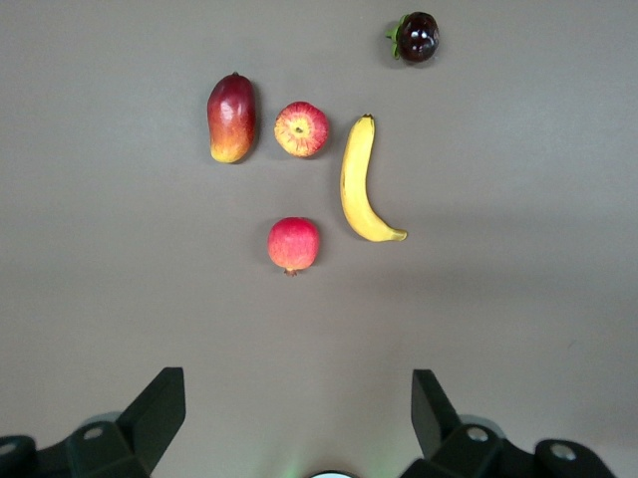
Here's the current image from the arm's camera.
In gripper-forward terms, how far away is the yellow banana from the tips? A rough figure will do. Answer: Estimated 402 mm.
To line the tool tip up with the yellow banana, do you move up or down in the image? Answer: It's up.
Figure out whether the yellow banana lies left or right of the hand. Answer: I'd say right.
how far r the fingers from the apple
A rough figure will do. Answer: Something like 413 mm.
